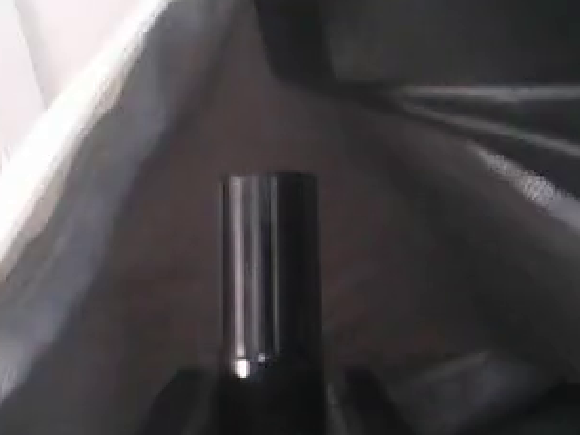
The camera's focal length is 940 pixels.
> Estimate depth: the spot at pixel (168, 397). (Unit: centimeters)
~10.7 centimeters
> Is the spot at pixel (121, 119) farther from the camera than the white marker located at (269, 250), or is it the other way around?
the spot at pixel (121, 119)
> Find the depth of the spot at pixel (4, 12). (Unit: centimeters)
~50.8 centimeters
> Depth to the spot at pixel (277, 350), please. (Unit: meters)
~0.113 meters
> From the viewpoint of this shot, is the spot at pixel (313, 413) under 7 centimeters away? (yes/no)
no
